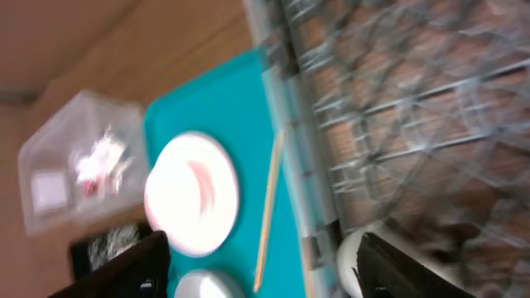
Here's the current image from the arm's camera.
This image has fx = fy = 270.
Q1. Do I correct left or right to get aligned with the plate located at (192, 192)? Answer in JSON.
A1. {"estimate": "left"}

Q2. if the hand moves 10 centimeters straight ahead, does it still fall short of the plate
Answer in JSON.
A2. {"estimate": true}

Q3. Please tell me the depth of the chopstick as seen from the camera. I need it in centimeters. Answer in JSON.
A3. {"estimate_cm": 37.1}

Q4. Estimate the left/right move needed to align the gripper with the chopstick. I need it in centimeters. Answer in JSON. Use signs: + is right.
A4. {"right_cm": 0.8}

